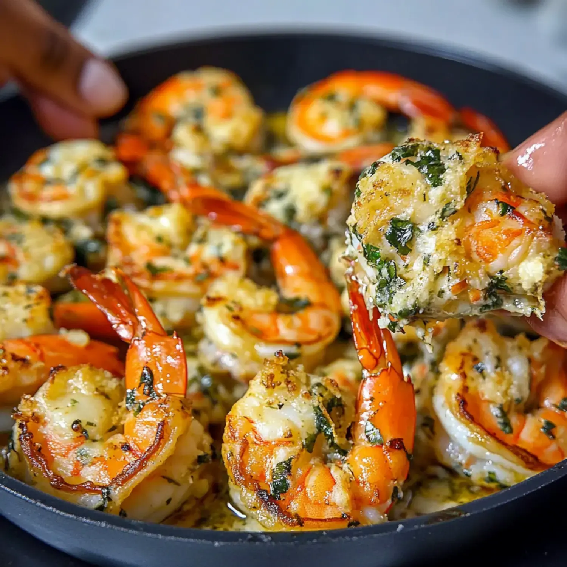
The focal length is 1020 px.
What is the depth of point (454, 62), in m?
0.432
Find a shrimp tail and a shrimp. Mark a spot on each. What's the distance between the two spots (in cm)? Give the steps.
Shrimp tail: pixel (138, 331), depth ≈ 29.1 cm
Shrimp: pixel (116, 420), depth ≈ 29.0 cm
Gap across the image ≈ 2.6 cm
Depth gap = 29.1 - 29.0 = 0.1 cm
Distance = sqrt(gap across the image^2 + depth gap^2) = sqrt(2.6^2 + 0.1^2) = 2.6 cm
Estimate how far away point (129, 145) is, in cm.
40.5
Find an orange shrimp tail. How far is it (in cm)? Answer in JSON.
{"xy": [380, 378], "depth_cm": 27.9}
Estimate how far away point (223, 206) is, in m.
0.354
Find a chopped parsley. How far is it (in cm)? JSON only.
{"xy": [430, 166], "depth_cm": 26.6}
